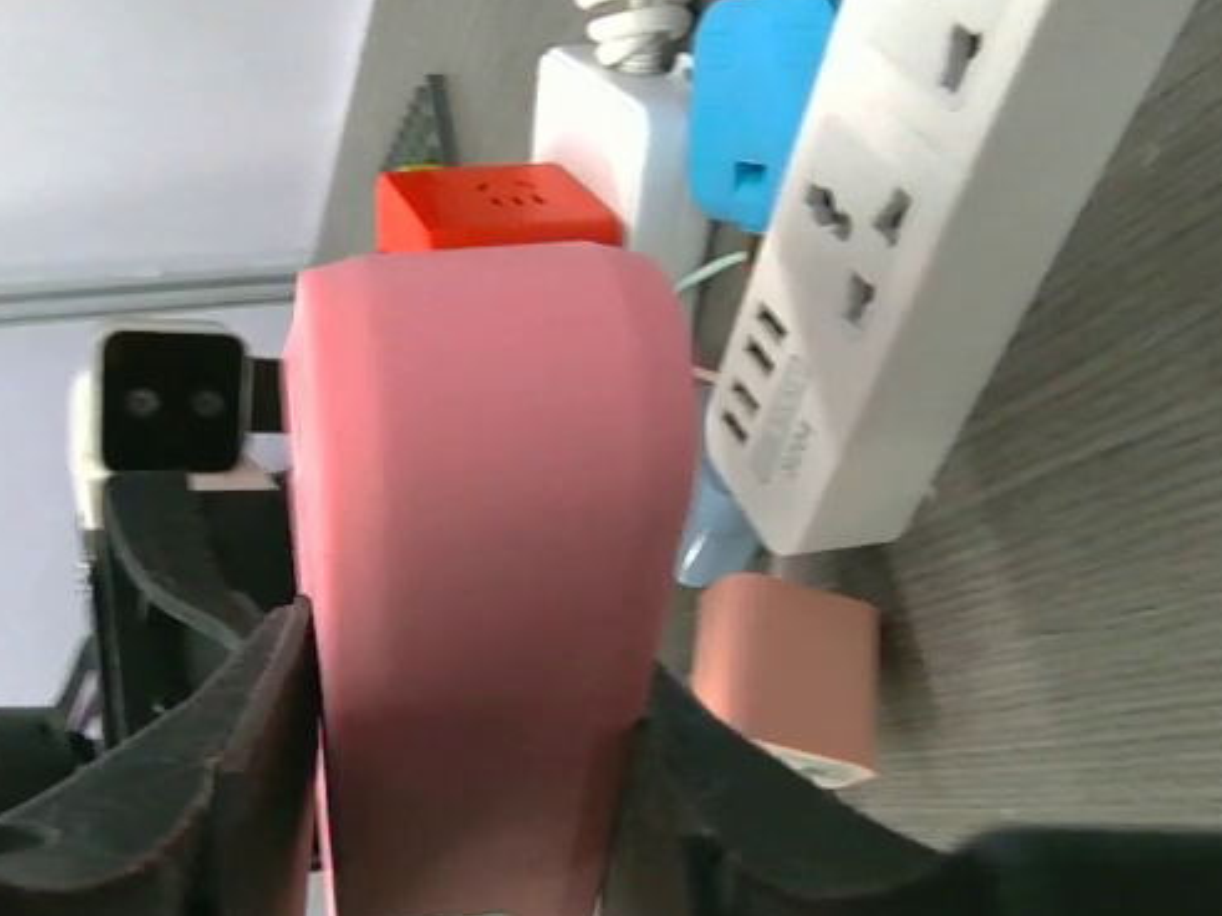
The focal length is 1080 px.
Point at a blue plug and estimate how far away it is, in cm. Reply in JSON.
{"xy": [765, 31], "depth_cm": 25.6}
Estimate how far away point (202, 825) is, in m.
0.076
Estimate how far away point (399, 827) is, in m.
0.109
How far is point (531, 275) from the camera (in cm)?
9.1
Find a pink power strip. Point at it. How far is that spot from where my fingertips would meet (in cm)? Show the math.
Where the fingertips would meet: pixel (466, 636), depth ≈ 14.9 cm
Pink power strip: pixel (486, 362), depth ≈ 8.7 cm
Ahead = object depth - fingertip depth = 8.7 - 14.9 = -6.2 cm
Right of the fingertips ≈ 0.3 cm
Down from the fingertips ≈ -2.9 cm
Total distance = sqrt(ahead^2 + right^2 + down^2) = sqrt((-6.2)^2 + 0.3^2 + (-2.9)^2) = 6.9 cm
